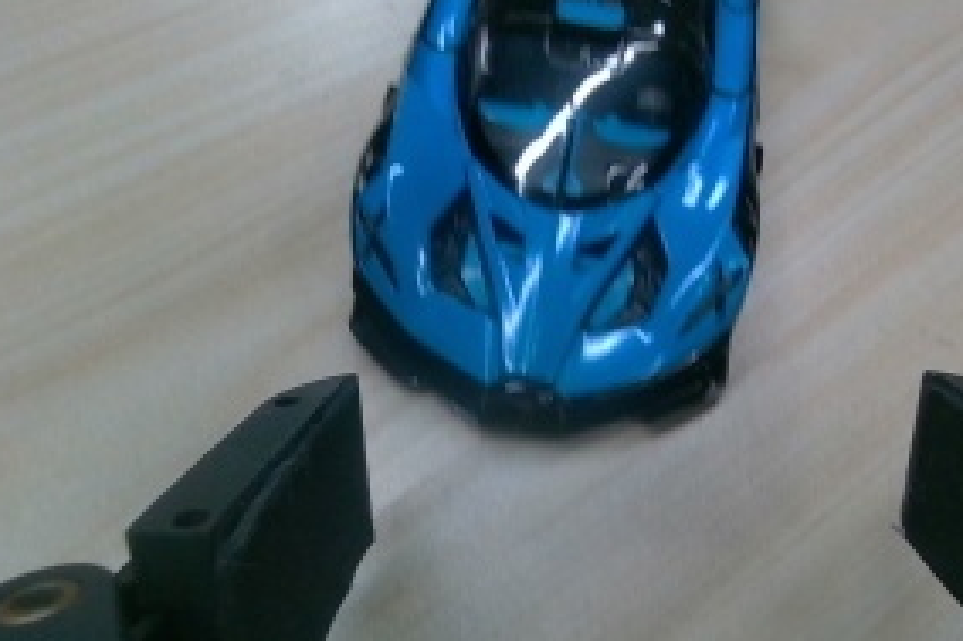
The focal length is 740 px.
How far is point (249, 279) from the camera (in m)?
0.136
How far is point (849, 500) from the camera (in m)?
0.129
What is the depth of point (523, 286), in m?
0.118
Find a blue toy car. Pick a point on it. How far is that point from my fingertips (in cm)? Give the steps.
Where the fingertips would meet: pixel (629, 418), depth ≈ 11.4 cm
Blue toy car: pixel (554, 195), depth ≈ 12.2 cm
Ahead = object depth - fingertip depth = 12.2 - 11.4 = 0.8 cm
Right of the fingertips ≈ -1.2 cm
Down from the fingertips ≈ -3.6 cm
Total distance = sqrt(ahead^2 + right^2 + down^2) = sqrt(0.8^2 + (-1.2)^2 + (-3.6)^2) = 3.9 cm
